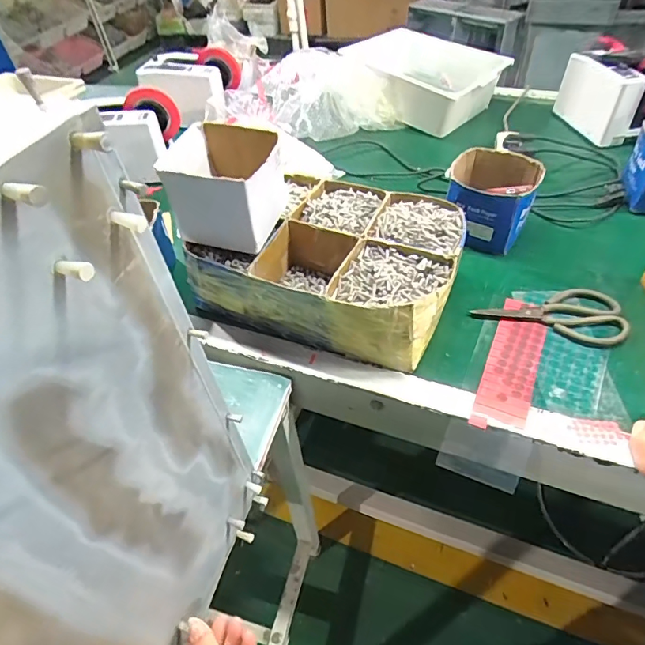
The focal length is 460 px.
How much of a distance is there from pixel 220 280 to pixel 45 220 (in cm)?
45.6

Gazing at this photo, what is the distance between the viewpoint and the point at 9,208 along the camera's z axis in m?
0.19

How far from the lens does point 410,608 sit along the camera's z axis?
3.620 ft

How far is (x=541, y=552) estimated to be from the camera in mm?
1023

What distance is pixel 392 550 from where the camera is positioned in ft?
3.82

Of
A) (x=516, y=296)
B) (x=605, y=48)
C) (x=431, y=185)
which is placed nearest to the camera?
(x=516, y=296)

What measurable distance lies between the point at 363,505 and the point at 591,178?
0.88 m

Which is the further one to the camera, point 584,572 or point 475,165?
point 584,572

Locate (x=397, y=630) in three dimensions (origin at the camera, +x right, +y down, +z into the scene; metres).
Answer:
(0.174, 0.716, 1.071)

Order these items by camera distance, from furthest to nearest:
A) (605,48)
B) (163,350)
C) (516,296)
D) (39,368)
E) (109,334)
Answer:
(605,48), (516,296), (163,350), (109,334), (39,368)

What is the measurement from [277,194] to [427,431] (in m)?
0.39

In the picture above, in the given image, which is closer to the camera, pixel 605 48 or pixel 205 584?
pixel 205 584

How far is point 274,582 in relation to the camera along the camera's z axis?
1.16 meters

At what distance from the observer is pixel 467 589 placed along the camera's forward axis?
1.11 meters

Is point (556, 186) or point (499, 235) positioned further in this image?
point (556, 186)

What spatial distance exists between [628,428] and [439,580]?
758 mm

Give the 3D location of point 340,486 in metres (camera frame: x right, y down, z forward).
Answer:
(0.045, 0.416, 1.169)

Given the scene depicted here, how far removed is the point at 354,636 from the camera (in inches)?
41.51

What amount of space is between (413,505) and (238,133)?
897mm

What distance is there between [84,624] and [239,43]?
4.399 feet

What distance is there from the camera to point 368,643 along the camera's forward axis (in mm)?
1046

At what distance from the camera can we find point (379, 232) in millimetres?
674

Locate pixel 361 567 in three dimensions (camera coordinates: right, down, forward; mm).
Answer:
(98, 612, 1154)
